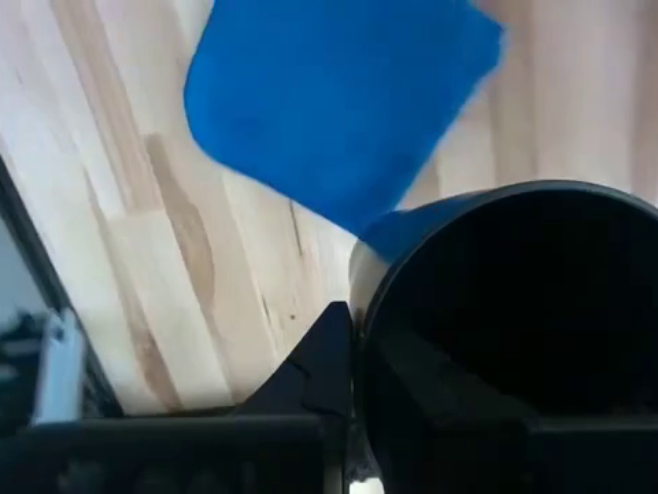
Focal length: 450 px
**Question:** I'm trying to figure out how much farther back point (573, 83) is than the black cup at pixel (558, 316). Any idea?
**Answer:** Roughly 12 centimetres

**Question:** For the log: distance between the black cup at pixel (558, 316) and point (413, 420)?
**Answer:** Roughly 8 centimetres

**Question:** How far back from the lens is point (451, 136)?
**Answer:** Roughly 27 centimetres

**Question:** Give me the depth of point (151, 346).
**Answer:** Roughly 34 centimetres

